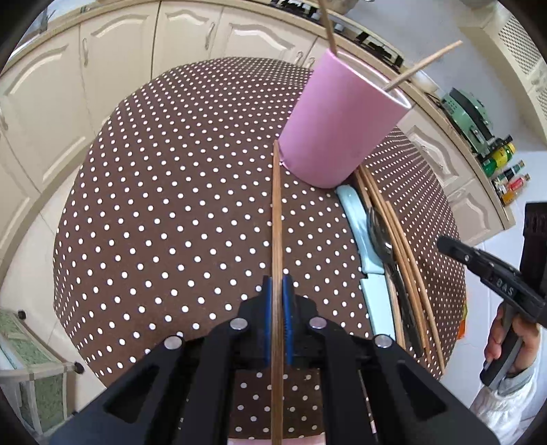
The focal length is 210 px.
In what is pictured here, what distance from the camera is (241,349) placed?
0.068 metres

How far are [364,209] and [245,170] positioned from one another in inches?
4.65

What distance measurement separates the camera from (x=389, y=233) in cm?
17.5

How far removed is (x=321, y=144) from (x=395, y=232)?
10.8cm

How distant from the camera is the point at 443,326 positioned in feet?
0.561

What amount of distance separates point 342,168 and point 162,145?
152mm

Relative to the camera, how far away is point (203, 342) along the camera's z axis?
0.214 feet

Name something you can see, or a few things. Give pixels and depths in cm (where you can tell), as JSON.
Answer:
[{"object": "counter", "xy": [495, 200]}, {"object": "pink holder", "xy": [337, 119], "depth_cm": 13.4}, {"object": "single wooden chopstick", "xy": [277, 219], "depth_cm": 14.8}]

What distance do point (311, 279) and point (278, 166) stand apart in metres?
0.095

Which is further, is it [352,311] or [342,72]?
[352,311]

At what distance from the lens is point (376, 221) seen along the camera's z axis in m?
0.175

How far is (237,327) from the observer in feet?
0.250

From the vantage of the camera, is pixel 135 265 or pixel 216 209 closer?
pixel 135 265

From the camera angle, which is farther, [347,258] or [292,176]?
[292,176]

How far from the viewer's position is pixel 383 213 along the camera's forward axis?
0.603 feet

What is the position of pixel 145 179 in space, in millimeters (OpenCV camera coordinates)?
(-91, -31, 128)

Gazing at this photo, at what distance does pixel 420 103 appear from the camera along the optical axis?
19.96 inches

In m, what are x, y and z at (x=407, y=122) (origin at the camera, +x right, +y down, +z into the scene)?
(0.485, -0.366, 0.591)
